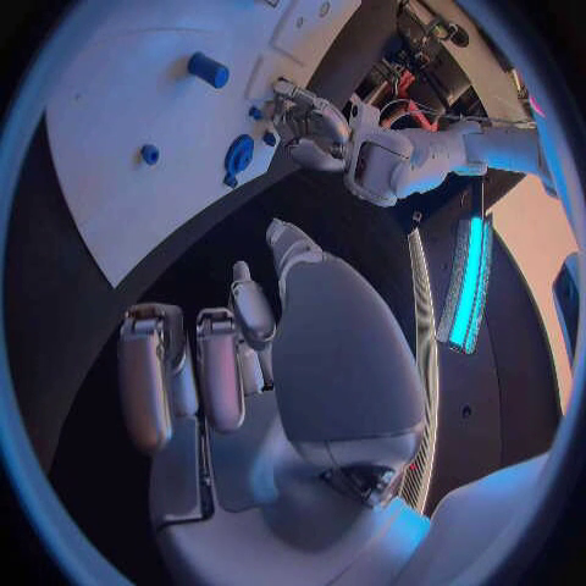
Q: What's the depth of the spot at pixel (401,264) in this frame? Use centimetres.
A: 160.8 cm.
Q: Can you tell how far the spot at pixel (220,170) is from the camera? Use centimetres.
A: 22.9 cm or so.
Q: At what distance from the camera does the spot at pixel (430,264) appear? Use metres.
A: I'd say 1.538 m.
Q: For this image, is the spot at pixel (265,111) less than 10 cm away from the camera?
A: nope
